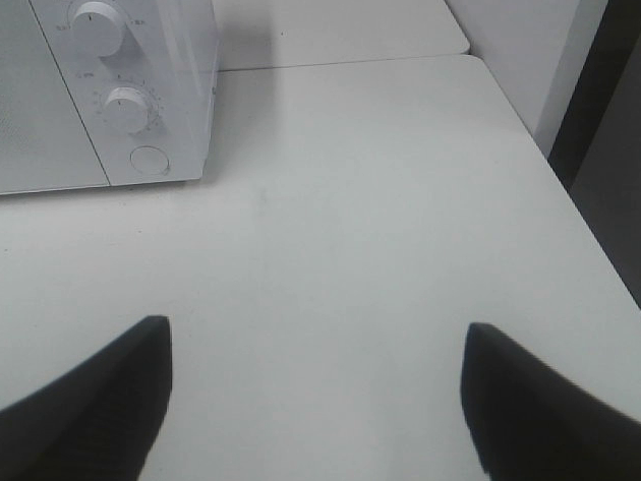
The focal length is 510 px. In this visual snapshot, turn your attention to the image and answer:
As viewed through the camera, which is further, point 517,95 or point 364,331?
point 517,95

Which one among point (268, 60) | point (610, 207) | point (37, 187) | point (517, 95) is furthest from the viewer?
point (610, 207)

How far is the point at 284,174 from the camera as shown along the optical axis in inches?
21.48

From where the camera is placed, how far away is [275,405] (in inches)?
14.91

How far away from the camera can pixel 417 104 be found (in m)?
0.63

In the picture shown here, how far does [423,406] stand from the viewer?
37.4cm

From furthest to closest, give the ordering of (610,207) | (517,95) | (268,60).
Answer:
1. (610,207)
2. (268,60)
3. (517,95)

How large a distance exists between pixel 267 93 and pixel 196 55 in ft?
0.49

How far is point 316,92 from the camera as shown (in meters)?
0.65

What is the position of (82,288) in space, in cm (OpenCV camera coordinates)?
(-20.9, 4.2, 45.3)

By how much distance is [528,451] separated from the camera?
9.2 cm

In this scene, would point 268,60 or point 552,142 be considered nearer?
point 552,142

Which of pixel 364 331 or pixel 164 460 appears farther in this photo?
pixel 364 331

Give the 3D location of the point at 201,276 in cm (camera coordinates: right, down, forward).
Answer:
(-10.6, 3.2, 45.9)

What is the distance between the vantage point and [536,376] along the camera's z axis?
3.70 inches

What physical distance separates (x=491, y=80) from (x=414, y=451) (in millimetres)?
489

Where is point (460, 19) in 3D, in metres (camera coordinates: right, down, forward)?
(0.209, -0.330, 0.755)

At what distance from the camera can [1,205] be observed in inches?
20.64

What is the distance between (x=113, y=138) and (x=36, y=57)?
8.9 cm

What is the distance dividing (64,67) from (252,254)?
0.718 feet

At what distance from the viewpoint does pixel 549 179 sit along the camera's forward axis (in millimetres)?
531

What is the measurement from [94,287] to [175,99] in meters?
0.18

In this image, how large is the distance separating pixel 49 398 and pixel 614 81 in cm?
133.7
